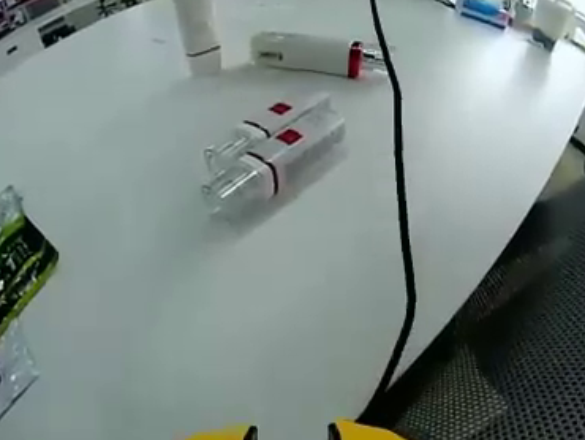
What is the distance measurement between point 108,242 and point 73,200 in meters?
0.075

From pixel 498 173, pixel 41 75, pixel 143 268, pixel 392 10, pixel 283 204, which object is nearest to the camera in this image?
pixel 143 268

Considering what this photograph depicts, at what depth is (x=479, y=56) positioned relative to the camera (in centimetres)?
45.7

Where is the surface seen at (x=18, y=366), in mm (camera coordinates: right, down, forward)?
(-182, 87, 148)

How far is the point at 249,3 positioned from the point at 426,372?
0.766 m

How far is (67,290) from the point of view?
18.6 centimetres

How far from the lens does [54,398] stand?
0.138 m

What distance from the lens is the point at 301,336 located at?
0.166 metres

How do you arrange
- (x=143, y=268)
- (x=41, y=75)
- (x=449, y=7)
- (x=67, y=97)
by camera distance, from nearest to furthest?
(x=143, y=268) < (x=67, y=97) < (x=41, y=75) < (x=449, y=7)

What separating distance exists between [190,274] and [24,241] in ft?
0.532

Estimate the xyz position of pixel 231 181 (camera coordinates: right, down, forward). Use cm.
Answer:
(-3.8, -2.5, 20.8)

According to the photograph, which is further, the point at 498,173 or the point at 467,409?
the point at 498,173

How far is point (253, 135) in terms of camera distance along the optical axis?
235 millimetres

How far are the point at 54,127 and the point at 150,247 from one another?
0.283m

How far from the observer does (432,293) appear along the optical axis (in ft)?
0.590

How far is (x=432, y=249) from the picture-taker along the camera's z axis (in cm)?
20.0

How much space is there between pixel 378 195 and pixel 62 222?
24.8 cm

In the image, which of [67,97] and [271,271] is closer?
[271,271]

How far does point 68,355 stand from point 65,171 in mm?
193

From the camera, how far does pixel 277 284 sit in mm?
187

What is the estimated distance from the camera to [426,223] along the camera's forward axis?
21.4 centimetres

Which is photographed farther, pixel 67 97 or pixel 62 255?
pixel 67 97

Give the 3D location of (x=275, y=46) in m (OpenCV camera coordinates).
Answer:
(-0.018, -0.200, 0.347)
